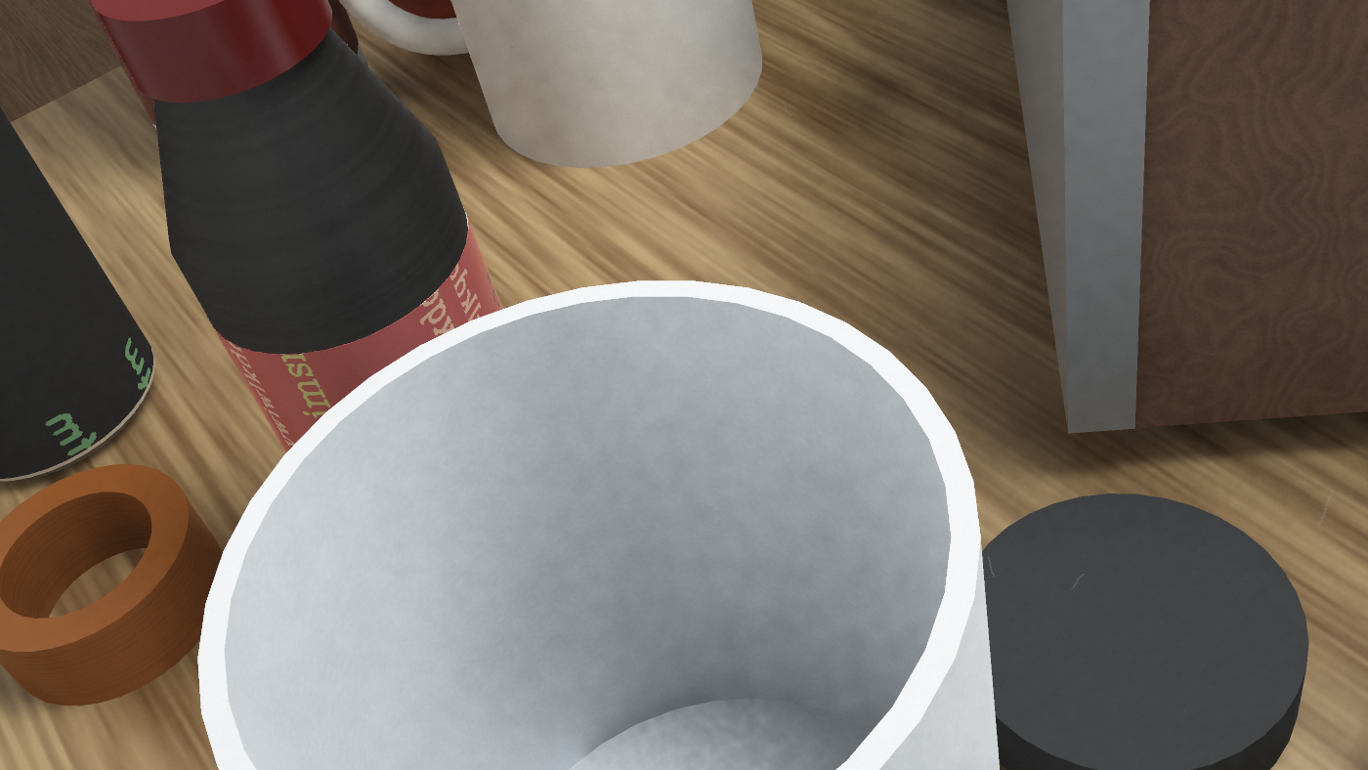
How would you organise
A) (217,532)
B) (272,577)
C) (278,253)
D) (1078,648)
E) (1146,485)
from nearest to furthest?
(272,577) < (278,253) < (1078,648) < (1146,485) < (217,532)

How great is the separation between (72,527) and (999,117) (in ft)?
0.78

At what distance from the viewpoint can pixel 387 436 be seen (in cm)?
18.7

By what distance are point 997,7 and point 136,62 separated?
26.4cm

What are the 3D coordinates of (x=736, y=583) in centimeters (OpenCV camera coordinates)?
(0.8, 3.2, 22.8)

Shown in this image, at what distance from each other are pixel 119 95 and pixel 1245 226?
0.36 meters

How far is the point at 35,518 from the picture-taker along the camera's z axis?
299 mm

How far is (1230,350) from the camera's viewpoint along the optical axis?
25.2 cm

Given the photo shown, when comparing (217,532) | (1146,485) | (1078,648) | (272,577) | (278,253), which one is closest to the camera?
(272,577)

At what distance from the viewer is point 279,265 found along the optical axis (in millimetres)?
211

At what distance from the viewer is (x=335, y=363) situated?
0.22m

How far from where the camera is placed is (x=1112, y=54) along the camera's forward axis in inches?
8.26

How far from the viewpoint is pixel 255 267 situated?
211 millimetres

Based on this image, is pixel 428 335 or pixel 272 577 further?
pixel 428 335

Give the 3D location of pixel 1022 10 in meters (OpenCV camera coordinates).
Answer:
(0.072, -0.080, 0.305)

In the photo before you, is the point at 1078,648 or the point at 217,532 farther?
the point at 217,532

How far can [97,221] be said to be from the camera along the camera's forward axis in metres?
0.41

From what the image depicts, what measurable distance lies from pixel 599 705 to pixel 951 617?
0.377 feet

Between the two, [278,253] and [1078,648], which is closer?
[278,253]

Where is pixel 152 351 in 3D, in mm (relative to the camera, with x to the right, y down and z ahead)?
(-132, -8, 356)

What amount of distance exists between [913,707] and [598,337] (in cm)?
7.5

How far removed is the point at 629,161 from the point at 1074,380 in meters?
0.16

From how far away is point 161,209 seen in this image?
0.41 m
